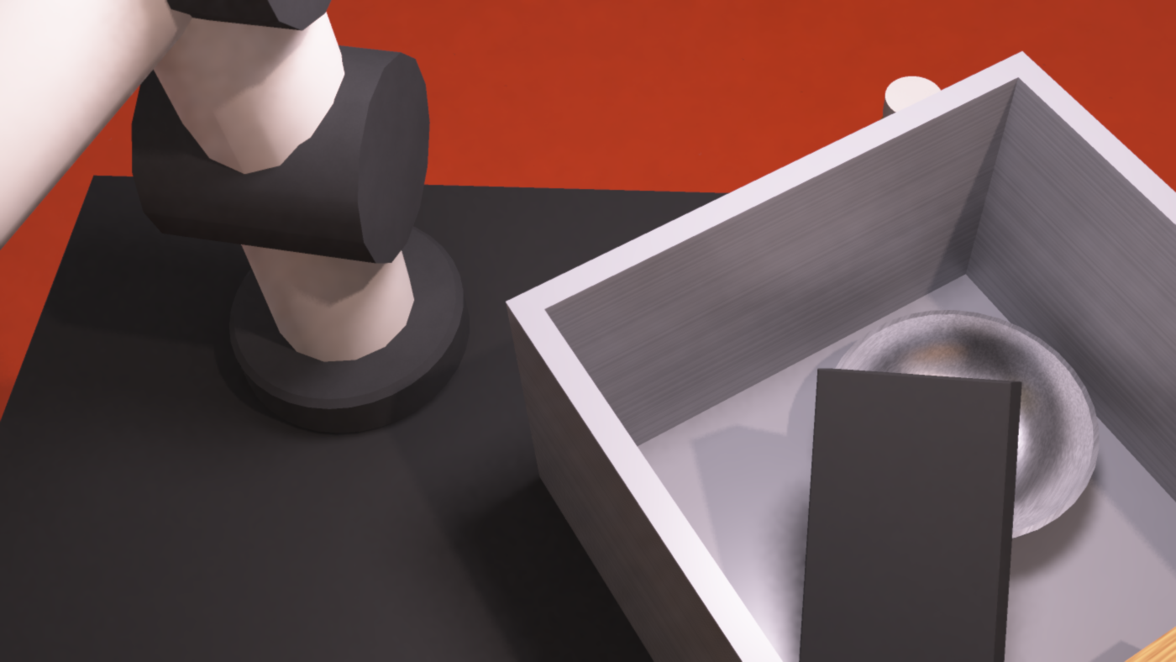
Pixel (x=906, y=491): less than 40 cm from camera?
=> No
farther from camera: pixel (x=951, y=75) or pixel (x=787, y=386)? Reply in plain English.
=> It would be pixel (x=951, y=75).
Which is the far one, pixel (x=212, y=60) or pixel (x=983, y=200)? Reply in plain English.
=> Pixel (x=983, y=200) is the more distant one.
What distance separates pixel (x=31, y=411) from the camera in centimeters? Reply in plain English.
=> Somewhere near 83.2 cm.
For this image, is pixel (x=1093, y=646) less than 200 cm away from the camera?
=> Yes
